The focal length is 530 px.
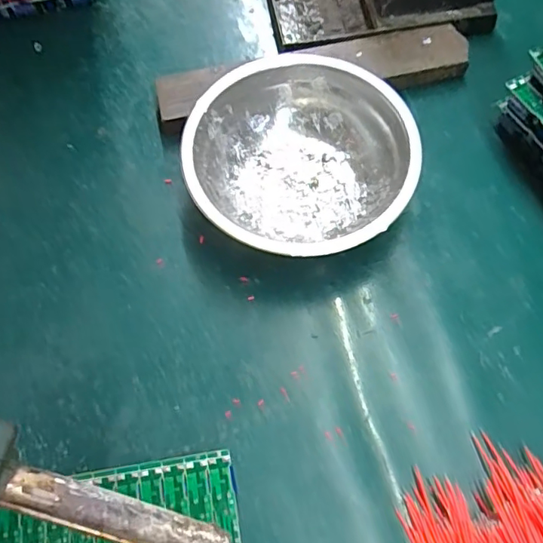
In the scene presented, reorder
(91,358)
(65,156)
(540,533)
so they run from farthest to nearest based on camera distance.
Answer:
(65,156)
(91,358)
(540,533)

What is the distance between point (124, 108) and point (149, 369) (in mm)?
176

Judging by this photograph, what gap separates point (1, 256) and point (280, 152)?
178 millimetres

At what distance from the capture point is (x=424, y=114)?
347 millimetres

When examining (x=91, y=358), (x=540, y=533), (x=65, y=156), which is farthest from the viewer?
(x=65, y=156)

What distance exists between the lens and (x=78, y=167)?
0.334 metres

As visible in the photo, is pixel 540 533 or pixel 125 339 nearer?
pixel 540 533

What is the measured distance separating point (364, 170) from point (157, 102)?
14.0 centimetres

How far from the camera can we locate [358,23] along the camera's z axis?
1.216 feet

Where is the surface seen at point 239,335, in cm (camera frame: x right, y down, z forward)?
(-1.8, 3.5, 29.2)

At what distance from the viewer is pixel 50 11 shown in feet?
1.252

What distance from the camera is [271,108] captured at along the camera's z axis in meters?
0.334

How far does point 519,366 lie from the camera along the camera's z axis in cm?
28.2

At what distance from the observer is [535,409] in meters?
0.272

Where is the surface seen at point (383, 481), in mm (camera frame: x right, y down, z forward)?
(55, 102, 260)

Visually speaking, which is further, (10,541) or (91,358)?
(91,358)

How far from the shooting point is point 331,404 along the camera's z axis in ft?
0.903

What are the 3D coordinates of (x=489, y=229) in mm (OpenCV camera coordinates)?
(129, -25, 315)

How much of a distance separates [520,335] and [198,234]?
0.188m

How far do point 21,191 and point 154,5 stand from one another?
171 mm

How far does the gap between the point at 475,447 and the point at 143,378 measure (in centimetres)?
17.2

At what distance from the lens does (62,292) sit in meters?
0.302

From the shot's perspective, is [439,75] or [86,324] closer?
[86,324]
